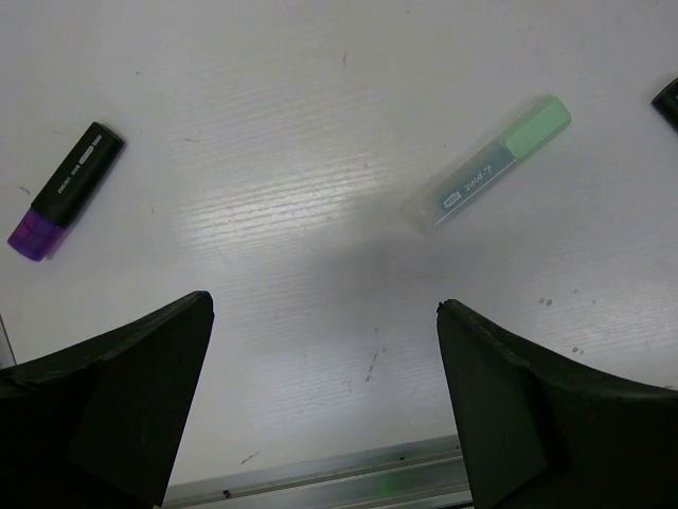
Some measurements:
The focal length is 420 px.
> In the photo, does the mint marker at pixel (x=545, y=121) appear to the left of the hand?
No
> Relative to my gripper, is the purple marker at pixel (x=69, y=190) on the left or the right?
Pretty sure it's left.
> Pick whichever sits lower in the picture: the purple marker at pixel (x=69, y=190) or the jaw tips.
In the picture, the jaw tips appear lower than the purple marker at pixel (x=69, y=190).
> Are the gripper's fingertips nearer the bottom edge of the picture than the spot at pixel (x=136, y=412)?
No.
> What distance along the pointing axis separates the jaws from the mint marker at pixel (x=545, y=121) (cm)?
Something like 14.9cm.
